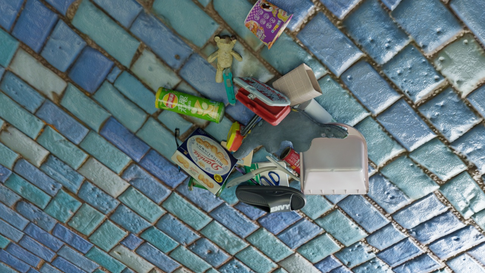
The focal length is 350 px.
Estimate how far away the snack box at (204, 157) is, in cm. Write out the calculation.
Opposite edges: (177, 145), (223, 187)
True span across the view ≈ 20.5 cm
Span in the image = √((223 − 177)² + (187 − 145)²) = 62 px
Depth = focal length × true span ÷ span in the image = 350 × 20.5 ÷ 62 = 115.7 cm
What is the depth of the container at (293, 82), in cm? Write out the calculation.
Opposite edges: (275, 89), (310, 67)
True span across the view ≈ 12.1 cm
Span in the image = √((310 − 275)² + (89 − 67)²) = 41 px
Depth = focal length × true span ÷ span in the image = 350 × 12.1 ÷ 41 = 103.3 cm
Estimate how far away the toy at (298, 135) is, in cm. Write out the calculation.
Opposite edges: (241, 141), (347, 130)
True span across the view ≈ 31.8 cm
Span in the image = √((347 − 241)² + (141 − 130)²) = 107 px
Depth = focal length × true span ÷ span in the image = 350 × 31.8 ÷ 107 = 104.0 cm
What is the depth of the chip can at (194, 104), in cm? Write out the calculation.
Opposite edges: (155, 96), (224, 113)
True span across the view ≈ 22.9 cm
Span in the image = √((224 − 155)² + (113 − 96)²) = 71 px
Depth = focal length × true span ÷ span in the image = 350 × 22.9 ÷ 71 = 112.9 cm
